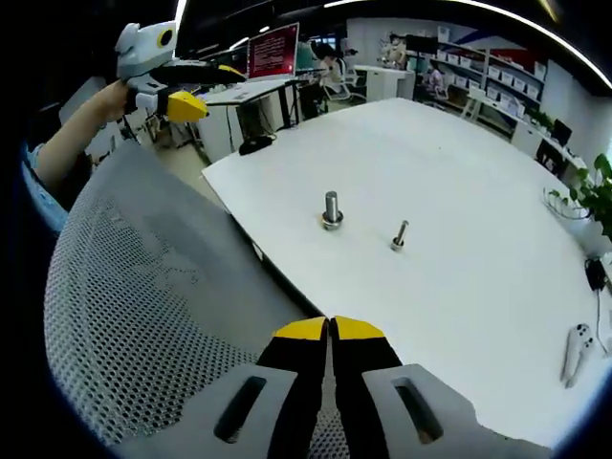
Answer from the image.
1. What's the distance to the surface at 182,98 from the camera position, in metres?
0.133 m
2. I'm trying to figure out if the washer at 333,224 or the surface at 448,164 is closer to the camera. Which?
The washer at 333,224
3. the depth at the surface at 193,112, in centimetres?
14.5 cm
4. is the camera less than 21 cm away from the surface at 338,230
No
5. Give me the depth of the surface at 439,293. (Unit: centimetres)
25.2 cm
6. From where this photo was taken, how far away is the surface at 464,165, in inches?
18.7 in
